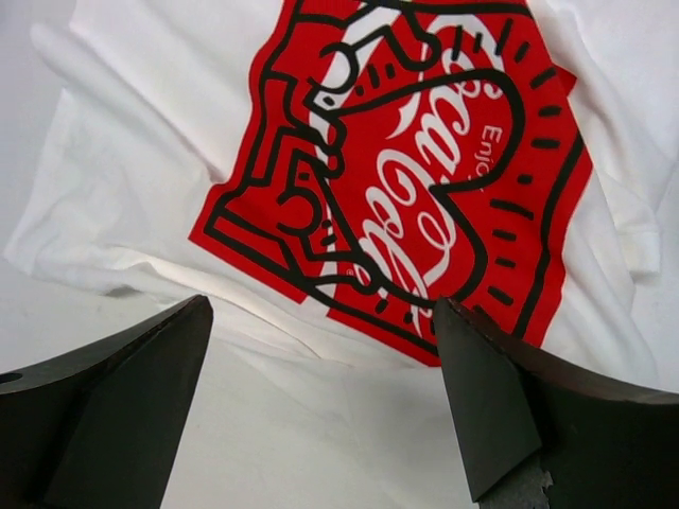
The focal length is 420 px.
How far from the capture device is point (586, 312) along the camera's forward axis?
0.236 m

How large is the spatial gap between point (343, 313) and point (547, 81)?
192 millimetres

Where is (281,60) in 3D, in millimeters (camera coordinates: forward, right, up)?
(319, -45, 154)

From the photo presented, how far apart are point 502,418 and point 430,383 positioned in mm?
189

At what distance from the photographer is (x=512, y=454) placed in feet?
0.279

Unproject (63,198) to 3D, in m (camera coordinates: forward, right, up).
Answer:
(0.391, -0.263, 0.059)

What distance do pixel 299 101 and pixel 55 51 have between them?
0.269 metres

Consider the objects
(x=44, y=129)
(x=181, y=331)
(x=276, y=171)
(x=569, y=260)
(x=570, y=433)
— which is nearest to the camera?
(x=570, y=433)

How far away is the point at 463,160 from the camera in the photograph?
0.275 metres

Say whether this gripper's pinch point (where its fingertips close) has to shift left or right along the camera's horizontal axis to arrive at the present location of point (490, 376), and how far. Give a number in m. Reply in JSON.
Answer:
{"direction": "right", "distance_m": 0.042}

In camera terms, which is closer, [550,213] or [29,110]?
[550,213]

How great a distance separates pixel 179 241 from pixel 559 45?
0.296 meters

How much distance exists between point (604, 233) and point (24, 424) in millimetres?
258

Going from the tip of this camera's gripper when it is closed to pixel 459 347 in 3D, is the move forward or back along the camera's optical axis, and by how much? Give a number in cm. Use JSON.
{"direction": "back", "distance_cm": 2.8}

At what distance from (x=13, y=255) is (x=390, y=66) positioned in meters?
0.406

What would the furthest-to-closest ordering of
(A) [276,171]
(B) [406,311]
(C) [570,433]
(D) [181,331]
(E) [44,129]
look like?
(E) [44,129]
(A) [276,171]
(B) [406,311]
(D) [181,331]
(C) [570,433]

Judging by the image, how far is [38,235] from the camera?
1.312ft

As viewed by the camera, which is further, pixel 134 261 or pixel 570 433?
pixel 134 261

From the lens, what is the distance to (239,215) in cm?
30.5

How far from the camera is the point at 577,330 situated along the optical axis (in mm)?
239

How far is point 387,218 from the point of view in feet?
0.938

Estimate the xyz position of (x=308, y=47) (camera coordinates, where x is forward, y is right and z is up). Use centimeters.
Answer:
(31.6, -2.4, 16.4)

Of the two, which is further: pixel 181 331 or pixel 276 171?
pixel 276 171

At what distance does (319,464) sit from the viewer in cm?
31.1

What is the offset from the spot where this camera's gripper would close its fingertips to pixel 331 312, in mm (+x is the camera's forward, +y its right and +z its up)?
(143, 0, -20)

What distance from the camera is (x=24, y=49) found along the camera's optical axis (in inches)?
16.31

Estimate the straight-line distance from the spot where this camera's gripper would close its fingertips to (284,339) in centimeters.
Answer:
17.1
